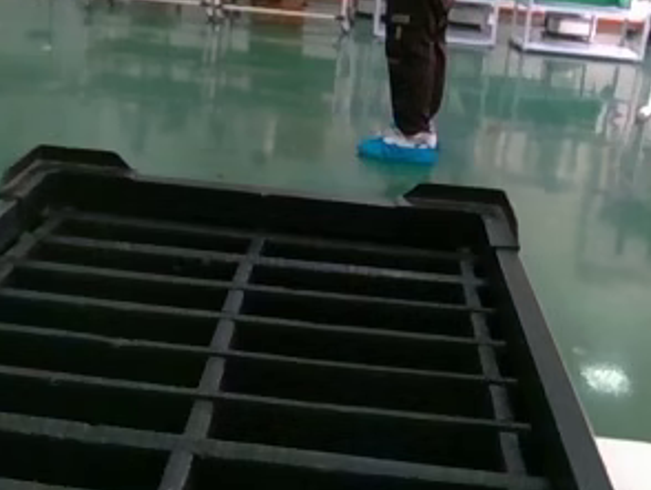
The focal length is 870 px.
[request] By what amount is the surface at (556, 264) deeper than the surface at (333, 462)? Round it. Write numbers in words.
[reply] two hundred forty-seven centimetres
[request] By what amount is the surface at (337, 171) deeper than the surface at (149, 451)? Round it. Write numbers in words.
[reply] three hundred seven centimetres
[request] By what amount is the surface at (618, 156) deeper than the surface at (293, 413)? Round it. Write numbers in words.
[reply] three hundred sixty-nine centimetres
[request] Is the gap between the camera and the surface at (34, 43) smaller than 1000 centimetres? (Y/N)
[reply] Y
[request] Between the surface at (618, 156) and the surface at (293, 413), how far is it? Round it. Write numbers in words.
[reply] three hundred ninety-seven centimetres
